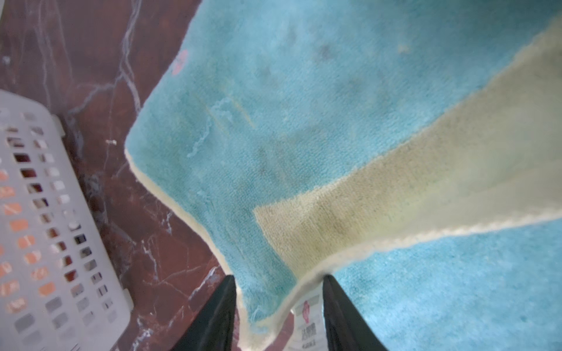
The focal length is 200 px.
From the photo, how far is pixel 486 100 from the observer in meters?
0.081

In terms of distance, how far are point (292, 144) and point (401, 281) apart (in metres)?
0.084

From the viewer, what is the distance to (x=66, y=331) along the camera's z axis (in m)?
0.128

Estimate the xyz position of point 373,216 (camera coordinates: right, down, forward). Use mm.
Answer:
(45, 19, 96)

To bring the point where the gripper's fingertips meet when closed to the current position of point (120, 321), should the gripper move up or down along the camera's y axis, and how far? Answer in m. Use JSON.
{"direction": "down", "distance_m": 0.062}

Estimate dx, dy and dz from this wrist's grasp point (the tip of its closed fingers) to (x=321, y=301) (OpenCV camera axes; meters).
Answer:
(0.022, 0.010, 0.006)

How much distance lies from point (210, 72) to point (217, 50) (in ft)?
0.039

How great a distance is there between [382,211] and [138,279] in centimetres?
20.2

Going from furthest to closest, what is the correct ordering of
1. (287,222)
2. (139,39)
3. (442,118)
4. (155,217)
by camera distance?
1. (155,217)
2. (139,39)
3. (287,222)
4. (442,118)

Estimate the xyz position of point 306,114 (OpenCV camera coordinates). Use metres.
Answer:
(0.013, -0.028, 0.099)

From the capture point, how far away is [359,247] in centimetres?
10.0

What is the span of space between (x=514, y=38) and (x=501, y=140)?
37mm

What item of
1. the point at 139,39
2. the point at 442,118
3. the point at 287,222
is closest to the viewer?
the point at 442,118

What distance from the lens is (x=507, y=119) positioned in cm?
8.0

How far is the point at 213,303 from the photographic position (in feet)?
0.245

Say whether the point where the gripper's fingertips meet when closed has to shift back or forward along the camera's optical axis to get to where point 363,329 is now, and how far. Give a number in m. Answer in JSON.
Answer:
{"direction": "back", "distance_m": 0.032}

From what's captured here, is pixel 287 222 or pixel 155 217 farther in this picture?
pixel 155 217

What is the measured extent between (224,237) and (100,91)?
144mm

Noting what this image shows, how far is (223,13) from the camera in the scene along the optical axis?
11.1 centimetres

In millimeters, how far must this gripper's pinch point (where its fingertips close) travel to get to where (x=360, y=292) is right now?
44

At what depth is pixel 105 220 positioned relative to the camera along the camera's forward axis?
174mm

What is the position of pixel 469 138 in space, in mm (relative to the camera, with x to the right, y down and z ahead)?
(79, -14, 82)

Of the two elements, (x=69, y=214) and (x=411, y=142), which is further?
(x=69, y=214)

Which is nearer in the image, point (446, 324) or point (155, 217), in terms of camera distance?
point (446, 324)

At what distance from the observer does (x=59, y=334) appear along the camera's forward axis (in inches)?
4.90

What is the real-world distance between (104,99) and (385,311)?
23.0 centimetres

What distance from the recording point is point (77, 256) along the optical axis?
0.147 meters
